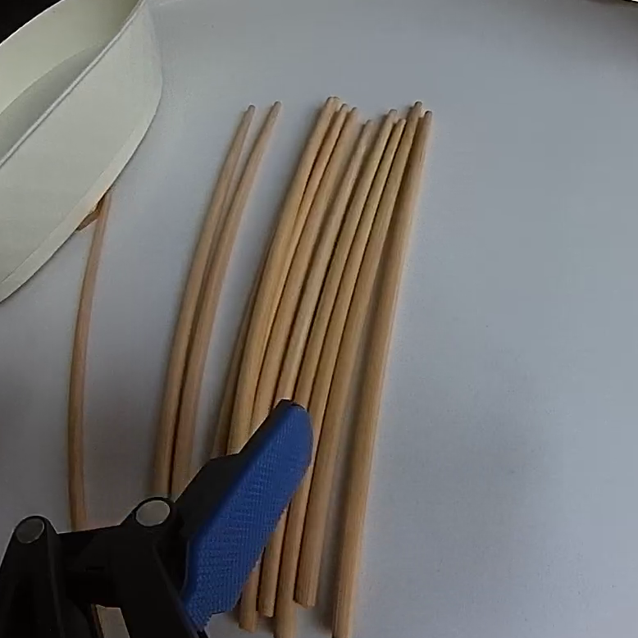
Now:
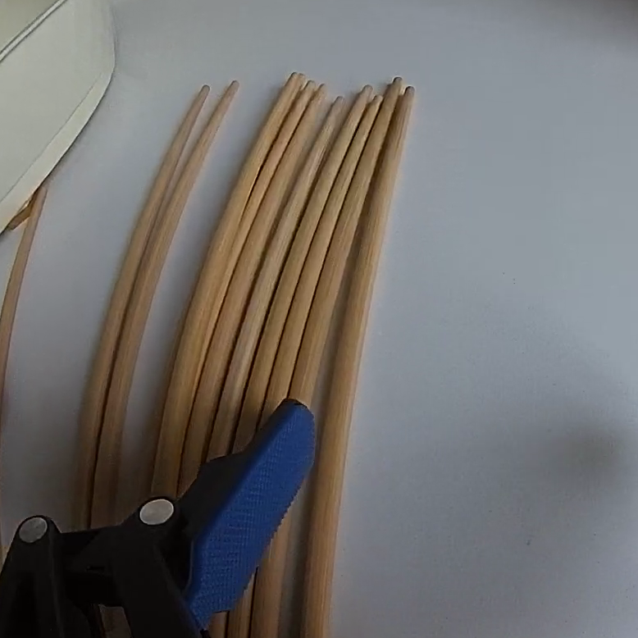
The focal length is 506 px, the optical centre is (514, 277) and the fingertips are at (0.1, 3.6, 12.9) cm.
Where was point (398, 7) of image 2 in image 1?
[419, 30]
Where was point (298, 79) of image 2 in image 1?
[333, 102]
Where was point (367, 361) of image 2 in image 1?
[394, 358]
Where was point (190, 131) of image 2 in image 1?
[241, 147]
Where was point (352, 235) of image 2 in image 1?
[381, 246]
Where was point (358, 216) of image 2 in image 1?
[387, 229]
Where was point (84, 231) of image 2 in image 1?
[152, 239]
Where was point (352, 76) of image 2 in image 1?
[380, 99]
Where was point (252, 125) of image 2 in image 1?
[296, 144]
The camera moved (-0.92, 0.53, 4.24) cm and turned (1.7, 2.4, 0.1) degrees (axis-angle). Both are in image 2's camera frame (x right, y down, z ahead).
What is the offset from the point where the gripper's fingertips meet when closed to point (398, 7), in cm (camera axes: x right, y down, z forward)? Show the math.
Same point in image 1: (419, 30)
Lens distortion: too large to triangulate
Depth by eye ≈ 26.0 cm
Right of the camera ≈ -6.8 cm
Down from the camera ≈ -15.8 cm
From the fingertips = (right, down, depth) - fingertips = (-6.8, -15.8, 26.0) - (0.1, 3.6, 12.9) = (-6.9, -19.4, 13.1) cm
Between the fingers? no
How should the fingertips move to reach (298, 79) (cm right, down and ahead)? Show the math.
Same point in image 1: (333, 102)
Lens distortion: too large to triangulate
Depth by eye ≈ 20.3 cm
Right of the camera ≈ -9.9 cm
Down from the camera ≈ -9.1 cm
From the fingertips = (right, down, depth) - fingertips = (-9.9, -9.1, 20.3) - (0.1, 3.6, 12.9) = (-10.0, -12.7, 7.4) cm
Between the fingers? no
